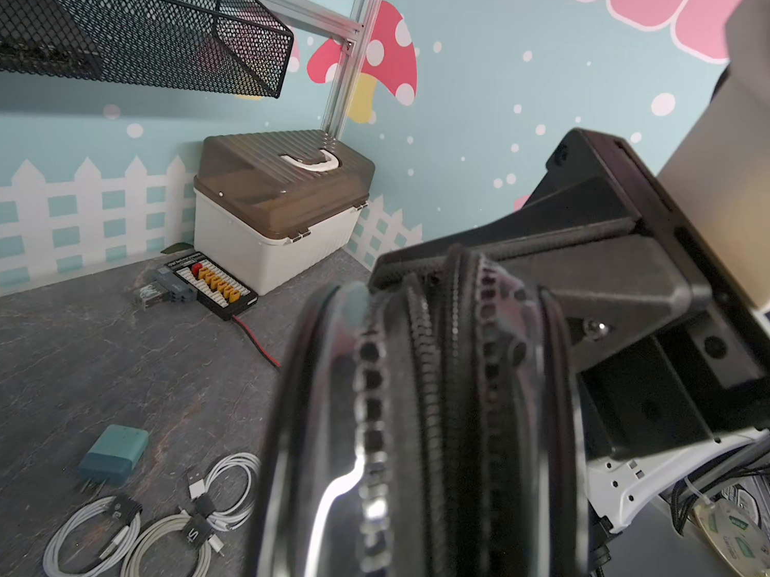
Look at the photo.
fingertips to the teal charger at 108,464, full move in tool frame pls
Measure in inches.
Left 12.5 in / down 9.5 in / forward 6.5 in.
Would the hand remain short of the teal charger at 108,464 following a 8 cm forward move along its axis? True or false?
True.
